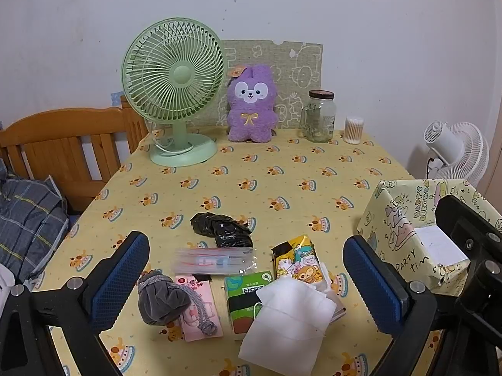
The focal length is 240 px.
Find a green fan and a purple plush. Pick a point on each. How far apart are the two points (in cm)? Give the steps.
Green fan: pixel (173, 70), depth ≈ 39.0 cm
Purple plush: pixel (252, 94), depth ≈ 61.3 cm
Difference across the image ≈ 15.0 cm
Depth difference = 61.3 - 39.0 = 22.3 cm
Total distance = √(difference across the image² + depth difference²) = √(15.0² + 22.3²) = 26.9 cm
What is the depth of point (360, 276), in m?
0.08
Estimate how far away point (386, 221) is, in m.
0.23
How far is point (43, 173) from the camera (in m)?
0.76
